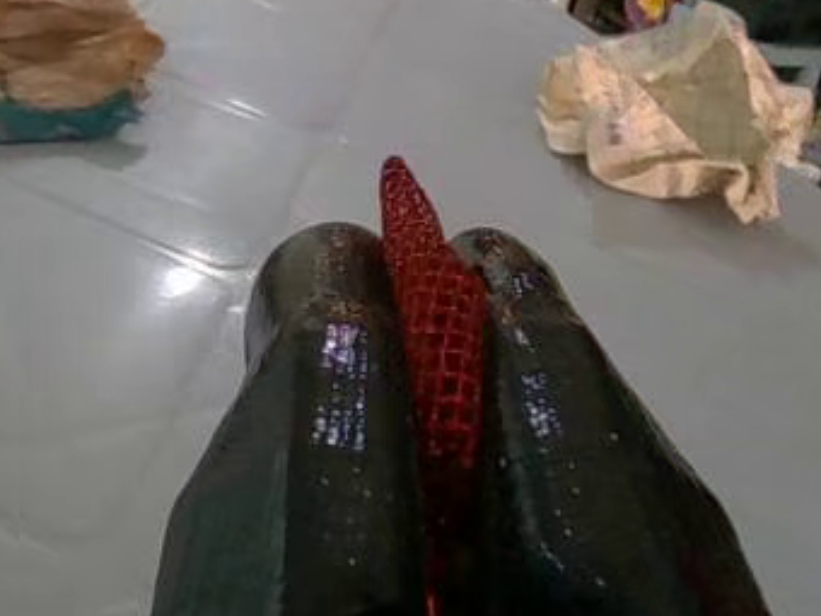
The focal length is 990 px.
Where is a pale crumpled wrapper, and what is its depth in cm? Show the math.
Pixel: (672, 112)
Edge pixels: (546, 65), (808, 133)
Apparent span = √((808 - 546)² + (133 - 65)²) = 271 px
True span ≈ 11.7 cm
Depth = focal length · true span / apparent span = 990 · 11.7 / 271 = 42.7 cm
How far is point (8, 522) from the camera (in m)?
0.220
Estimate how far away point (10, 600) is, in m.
0.204
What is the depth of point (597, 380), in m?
0.067
